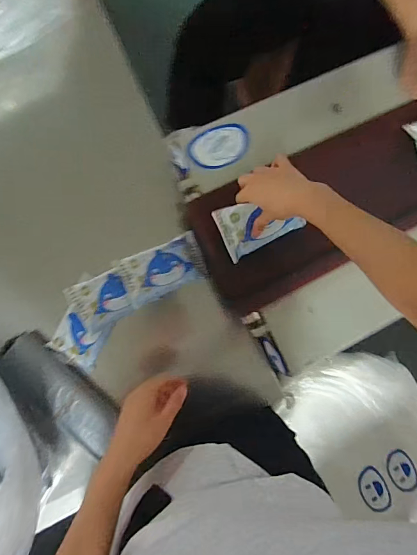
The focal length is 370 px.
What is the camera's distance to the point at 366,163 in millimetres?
631

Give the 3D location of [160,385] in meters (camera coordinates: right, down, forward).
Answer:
(-0.063, 0.137, 0.485)

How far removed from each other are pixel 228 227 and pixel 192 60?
0.734m

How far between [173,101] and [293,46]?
1.224 feet

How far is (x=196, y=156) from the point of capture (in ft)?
1.916

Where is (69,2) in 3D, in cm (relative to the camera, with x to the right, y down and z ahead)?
(-24.3, -48.4, 62.8)

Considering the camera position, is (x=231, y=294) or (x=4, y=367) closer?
(x=4, y=367)

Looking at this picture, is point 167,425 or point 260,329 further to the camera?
point 260,329

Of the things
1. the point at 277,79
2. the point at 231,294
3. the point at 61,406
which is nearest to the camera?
the point at 61,406

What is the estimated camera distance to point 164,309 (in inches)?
42.39

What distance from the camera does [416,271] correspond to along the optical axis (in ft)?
1.220

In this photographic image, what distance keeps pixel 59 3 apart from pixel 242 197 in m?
0.469

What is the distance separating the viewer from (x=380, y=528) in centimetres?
20.1

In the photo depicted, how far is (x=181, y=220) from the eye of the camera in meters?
0.690

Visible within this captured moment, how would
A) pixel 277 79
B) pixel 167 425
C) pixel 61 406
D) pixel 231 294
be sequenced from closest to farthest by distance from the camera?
pixel 167 425 → pixel 61 406 → pixel 231 294 → pixel 277 79

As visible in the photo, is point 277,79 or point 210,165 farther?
point 277,79

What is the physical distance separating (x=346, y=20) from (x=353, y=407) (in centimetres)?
88.3

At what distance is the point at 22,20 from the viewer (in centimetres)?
57.8

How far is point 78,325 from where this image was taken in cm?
60.8

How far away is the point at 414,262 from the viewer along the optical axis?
1.221 ft

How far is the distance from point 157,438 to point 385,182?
0.548m

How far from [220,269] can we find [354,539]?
1.741ft

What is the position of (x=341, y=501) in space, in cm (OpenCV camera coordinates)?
(28.5, 47.8, 82.0)
